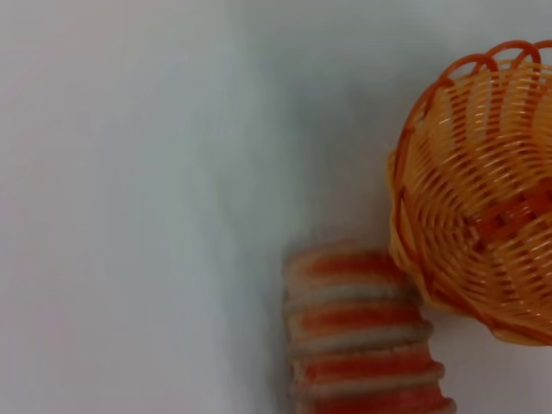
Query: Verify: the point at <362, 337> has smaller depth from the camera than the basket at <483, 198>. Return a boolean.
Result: true
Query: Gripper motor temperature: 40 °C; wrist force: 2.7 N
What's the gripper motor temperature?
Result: The gripper motor temperature is 40 °C.
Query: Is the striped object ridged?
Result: Yes, it has ridges.
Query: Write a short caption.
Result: A woven basket and a ridged, orange-striped object rest on a pale surface.
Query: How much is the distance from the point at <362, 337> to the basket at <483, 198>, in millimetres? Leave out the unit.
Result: 98
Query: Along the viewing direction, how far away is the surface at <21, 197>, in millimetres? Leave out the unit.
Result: 205
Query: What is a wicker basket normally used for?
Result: Holding or carrying things
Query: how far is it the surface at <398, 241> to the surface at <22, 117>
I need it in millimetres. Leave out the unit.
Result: 157
